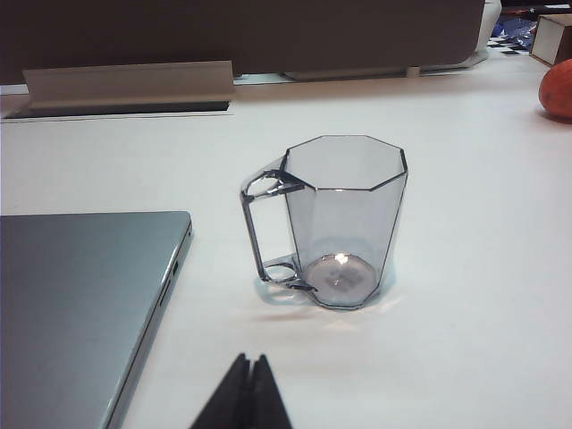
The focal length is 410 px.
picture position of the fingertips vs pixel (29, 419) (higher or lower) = higher
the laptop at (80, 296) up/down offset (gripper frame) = 11.9 cm down
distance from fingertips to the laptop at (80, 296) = 23.9 cm
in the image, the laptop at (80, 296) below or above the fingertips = above
